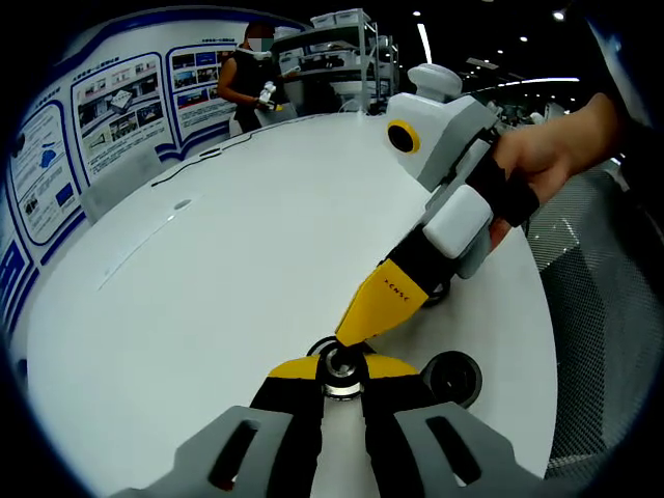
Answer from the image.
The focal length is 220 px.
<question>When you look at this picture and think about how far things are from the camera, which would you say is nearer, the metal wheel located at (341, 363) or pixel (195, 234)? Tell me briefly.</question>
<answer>The metal wheel located at (341, 363) is closer to the camera.</answer>
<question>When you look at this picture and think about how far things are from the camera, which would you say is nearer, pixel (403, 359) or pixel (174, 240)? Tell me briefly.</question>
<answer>Pixel (403, 359) is closer to the camera.</answer>
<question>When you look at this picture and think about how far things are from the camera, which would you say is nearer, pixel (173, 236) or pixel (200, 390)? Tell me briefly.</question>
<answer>Pixel (200, 390) is closer to the camera.</answer>
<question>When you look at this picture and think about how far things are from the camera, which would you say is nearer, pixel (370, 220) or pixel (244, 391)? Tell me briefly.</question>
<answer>Pixel (244, 391) is closer to the camera.</answer>
